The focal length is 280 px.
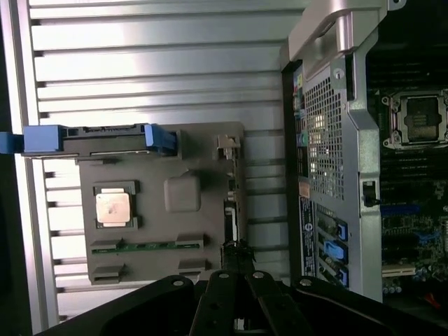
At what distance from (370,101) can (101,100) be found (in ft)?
1.16

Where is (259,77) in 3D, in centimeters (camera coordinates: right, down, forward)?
(4.9, -12.5, 36.6)

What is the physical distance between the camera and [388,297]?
36.6cm

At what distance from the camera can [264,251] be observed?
38.1 centimetres

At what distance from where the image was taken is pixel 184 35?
361mm

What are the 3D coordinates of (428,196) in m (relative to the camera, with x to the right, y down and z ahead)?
(0.274, 0.035, 0.364)

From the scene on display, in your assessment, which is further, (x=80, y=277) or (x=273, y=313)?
(x=80, y=277)

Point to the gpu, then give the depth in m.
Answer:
(232, 206), 0.298 m

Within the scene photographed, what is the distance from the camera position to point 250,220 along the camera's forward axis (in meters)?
0.38

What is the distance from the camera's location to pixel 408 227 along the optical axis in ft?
1.20

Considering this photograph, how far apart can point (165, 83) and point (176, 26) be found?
3.00 inches

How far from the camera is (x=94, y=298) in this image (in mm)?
378

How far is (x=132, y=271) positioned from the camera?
0.37 m

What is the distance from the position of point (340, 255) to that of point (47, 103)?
0.39m

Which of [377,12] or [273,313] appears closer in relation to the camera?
[273,313]

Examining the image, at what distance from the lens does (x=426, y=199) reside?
0.36 metres

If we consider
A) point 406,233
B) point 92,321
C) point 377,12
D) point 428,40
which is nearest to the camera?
point 92,321

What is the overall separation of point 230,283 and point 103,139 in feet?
0.53
